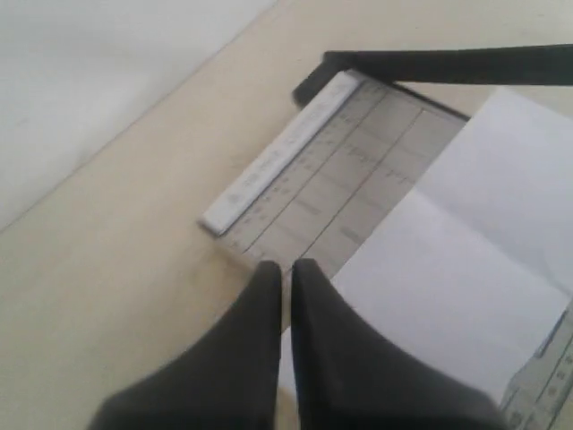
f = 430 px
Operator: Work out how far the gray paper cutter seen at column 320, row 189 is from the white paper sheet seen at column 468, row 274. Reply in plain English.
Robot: Around 10.7 centimetres.
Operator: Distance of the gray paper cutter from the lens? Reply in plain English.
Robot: Looks like 29.9 centimetres.
